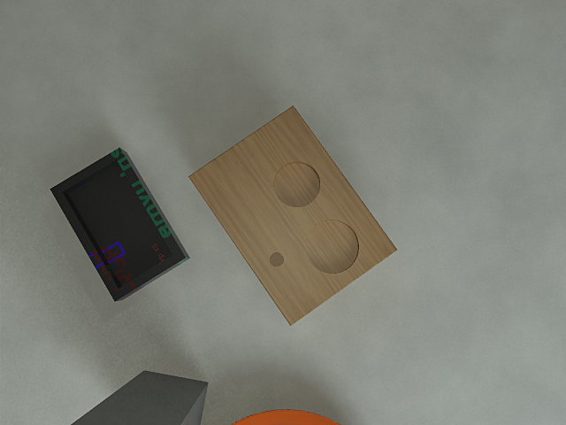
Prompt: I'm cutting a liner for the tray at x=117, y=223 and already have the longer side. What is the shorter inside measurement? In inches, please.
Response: Approx. 1.4 inches.

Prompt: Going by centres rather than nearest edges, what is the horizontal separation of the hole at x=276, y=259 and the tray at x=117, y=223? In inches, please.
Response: Approx. 3.7 inches.

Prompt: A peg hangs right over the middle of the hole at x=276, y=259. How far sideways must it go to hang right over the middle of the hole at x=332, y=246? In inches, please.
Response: Approx. 1.2 inches.

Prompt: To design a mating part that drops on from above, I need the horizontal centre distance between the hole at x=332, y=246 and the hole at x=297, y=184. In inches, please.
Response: Approx. 1.5 inches.

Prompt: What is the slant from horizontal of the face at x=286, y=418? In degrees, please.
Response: Approx. 43 degrees.

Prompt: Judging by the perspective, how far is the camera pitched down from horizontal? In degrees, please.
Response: Approx. 84 degrees.

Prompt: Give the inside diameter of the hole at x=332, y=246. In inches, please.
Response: Approx. 1.1 inches.

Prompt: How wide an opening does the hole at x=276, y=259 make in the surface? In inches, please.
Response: Approx. 0.3 inches.

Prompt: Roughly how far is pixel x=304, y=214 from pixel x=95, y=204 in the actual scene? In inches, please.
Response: Approx. 5.1 inches.

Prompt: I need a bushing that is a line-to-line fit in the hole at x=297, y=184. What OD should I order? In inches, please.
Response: Approx. 1.0 inches.

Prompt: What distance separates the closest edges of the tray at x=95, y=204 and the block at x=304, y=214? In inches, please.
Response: Approx. 1.1 inches.

